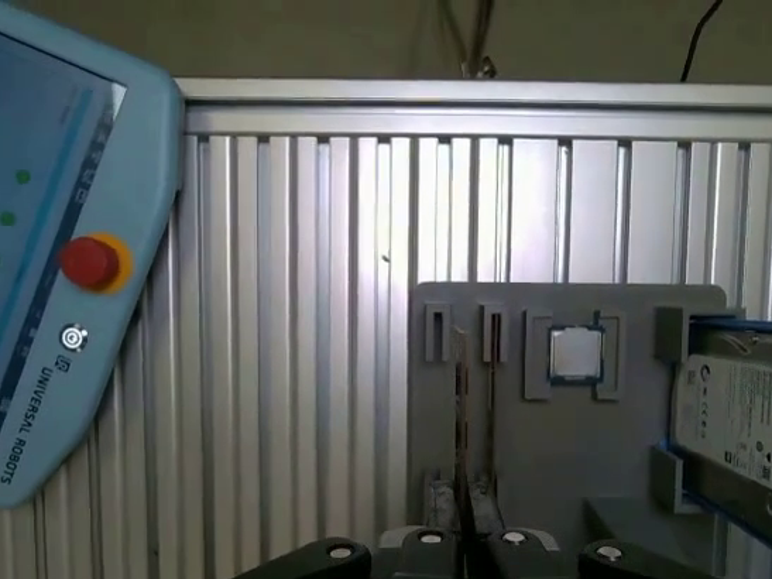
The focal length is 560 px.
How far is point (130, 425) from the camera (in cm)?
38.1
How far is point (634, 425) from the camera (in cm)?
37.1
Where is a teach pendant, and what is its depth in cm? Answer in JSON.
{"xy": [35, 240], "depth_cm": 34.1}
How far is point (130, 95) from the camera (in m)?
0.33
